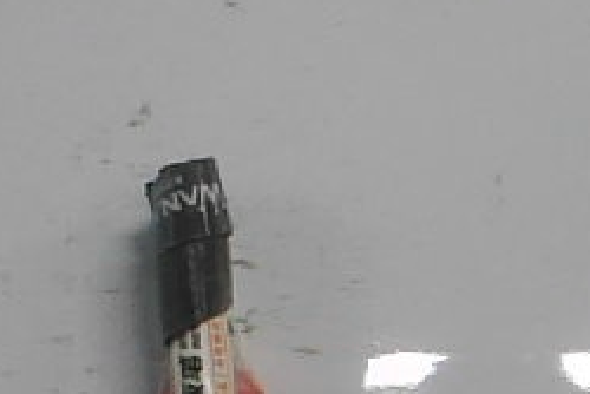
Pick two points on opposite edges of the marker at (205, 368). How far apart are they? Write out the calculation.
Physical size ≈ 1.7 cm
Endpoints: (169, 372), (235, 365)
Apparent size = √((235 - 169)² + (372 - 365)²) = 66 px
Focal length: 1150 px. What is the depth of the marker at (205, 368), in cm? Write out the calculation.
Distance = focal length × physical size / apparent size = 1150 × 1.7 / 66 = 29.6 cm
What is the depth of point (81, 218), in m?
0.333
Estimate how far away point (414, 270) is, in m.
0.332
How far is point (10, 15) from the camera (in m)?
0.336
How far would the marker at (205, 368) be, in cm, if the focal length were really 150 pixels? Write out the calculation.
Distance = focal length × physical size / apparent size = 150 × 1.7 / 66 = 3.9 cm
